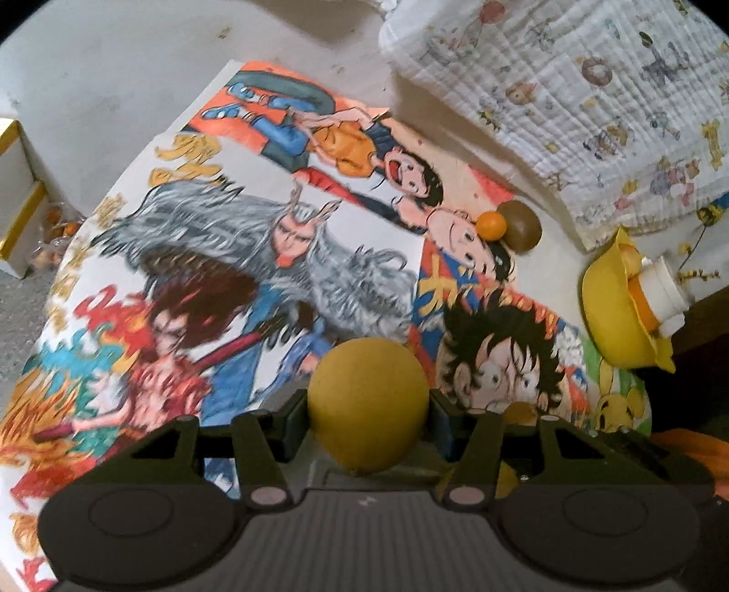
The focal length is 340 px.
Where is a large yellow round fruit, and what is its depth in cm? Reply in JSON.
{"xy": [368, 401], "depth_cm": 12.5}
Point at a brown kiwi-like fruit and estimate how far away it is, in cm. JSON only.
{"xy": [522, 227], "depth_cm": 35.0}
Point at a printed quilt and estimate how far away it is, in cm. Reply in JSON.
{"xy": [592, 114], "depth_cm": 25.4}
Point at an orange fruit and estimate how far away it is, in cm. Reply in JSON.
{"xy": [491, 226], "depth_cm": 34.0}
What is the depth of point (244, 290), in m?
0.207
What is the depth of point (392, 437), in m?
0.125
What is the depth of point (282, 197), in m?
0.251
